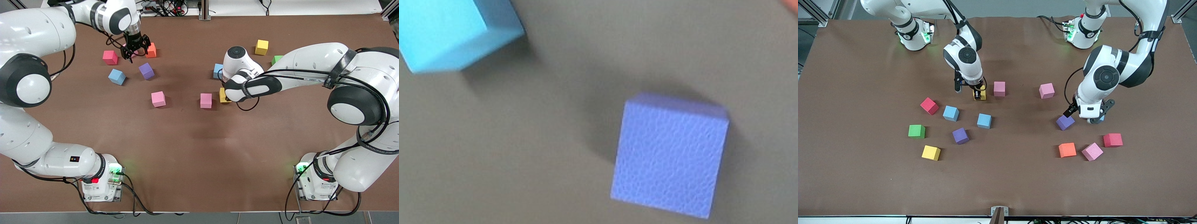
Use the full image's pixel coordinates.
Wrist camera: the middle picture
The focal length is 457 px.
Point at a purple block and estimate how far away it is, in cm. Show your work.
Pixel: (671, 154)
Edges: (619, 142), (720, 164)
Apparent span = sqrt((720 - 619)^2 + (164 - 142)^2) = 103 px
Real span ≈ 6.0 cm
Distance from the camera = focal length * real span / apparent span = 457 * 6.0 / 103 = 26.6 cm
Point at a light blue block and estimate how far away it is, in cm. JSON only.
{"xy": [443, 5], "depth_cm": 27.4}
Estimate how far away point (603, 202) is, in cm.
34.3
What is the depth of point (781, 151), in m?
0.314
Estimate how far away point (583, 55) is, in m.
0.325
